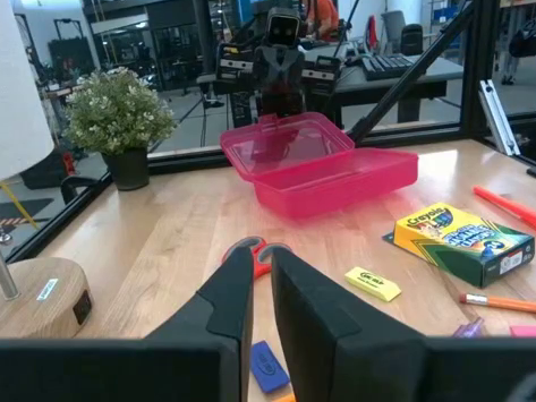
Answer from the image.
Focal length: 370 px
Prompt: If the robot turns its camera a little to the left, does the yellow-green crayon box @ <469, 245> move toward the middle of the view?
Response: no

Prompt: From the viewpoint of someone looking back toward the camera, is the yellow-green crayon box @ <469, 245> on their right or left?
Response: left

